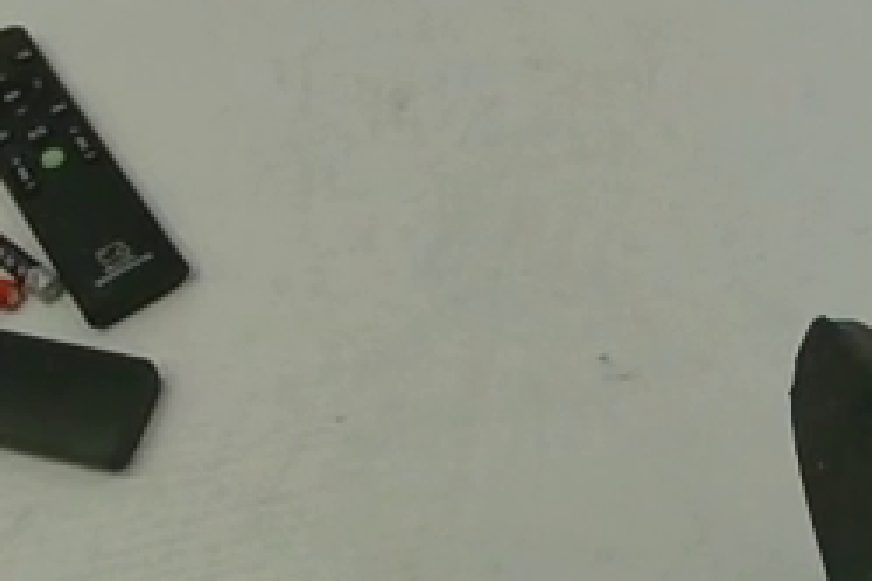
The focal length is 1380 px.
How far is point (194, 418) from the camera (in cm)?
44.7
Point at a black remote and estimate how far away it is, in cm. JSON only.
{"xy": [113, 260], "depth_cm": 47.3}
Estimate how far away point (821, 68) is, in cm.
51.4
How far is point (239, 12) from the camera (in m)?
0.564
